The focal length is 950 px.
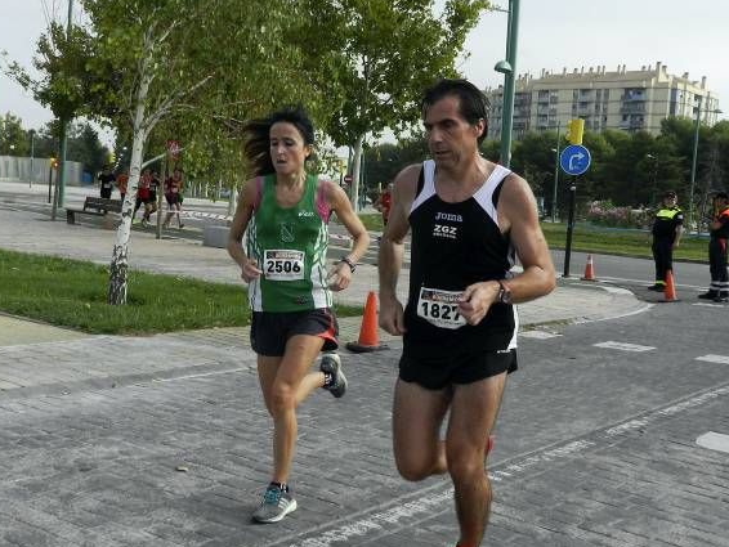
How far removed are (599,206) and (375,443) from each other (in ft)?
187

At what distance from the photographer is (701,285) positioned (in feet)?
67.2

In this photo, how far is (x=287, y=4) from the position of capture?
11.0m

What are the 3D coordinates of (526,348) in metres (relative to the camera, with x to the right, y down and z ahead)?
(1.79, 0.83, 10.59)

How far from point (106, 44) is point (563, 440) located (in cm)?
672

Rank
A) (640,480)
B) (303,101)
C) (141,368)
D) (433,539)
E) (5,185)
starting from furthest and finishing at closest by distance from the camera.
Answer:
(5,185)
(303,101)
(141,368)
(640,480)
(433,539)

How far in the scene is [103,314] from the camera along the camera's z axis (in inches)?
397

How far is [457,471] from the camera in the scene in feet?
12.1

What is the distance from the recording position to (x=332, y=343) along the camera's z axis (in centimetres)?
499

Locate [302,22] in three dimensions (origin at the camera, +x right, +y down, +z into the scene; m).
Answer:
(-0.75, -3.03, 11.43)

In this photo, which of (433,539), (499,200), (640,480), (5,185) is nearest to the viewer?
(499,200)

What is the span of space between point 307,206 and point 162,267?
1238cm

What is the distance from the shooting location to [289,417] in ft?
15.3

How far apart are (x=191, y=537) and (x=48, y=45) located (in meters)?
26.3

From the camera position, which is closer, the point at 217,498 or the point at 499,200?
the point at 499,200

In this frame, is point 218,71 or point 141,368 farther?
point 218,71

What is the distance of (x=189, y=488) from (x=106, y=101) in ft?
24.3

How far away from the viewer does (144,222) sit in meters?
29.5

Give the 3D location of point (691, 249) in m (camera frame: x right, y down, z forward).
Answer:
(12.61, -0.95, 36.84)

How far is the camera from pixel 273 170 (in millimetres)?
5052

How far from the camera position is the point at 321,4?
2551cm

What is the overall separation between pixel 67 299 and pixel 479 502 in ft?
27.9

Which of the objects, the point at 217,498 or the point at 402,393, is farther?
the point at 217,498
